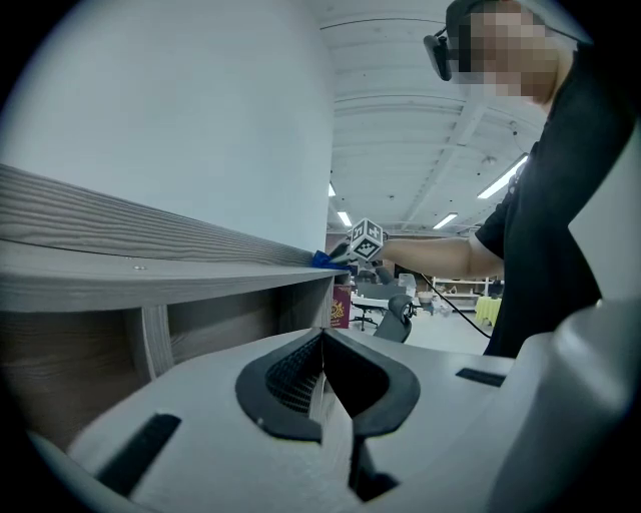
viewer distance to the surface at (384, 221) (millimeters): 4630
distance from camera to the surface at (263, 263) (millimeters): 285
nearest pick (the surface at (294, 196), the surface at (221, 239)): surface at (221, 239)
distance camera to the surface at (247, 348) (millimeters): 77
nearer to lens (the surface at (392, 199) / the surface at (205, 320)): surface at (205, 320)
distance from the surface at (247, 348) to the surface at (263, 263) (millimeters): 222
